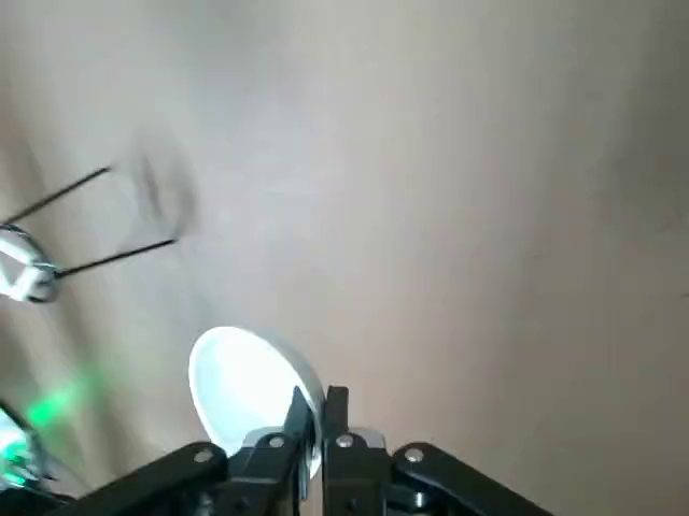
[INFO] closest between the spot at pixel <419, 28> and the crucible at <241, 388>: the crucible at <241, 388>
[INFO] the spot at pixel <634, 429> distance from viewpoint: 13.4 inches
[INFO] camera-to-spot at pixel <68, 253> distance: 22.2 inches
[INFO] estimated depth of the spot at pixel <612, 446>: 14.0 inches
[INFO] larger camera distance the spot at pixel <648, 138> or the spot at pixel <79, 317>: the spot at pixel <79, 317>
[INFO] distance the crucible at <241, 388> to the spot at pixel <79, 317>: 22.5 inches
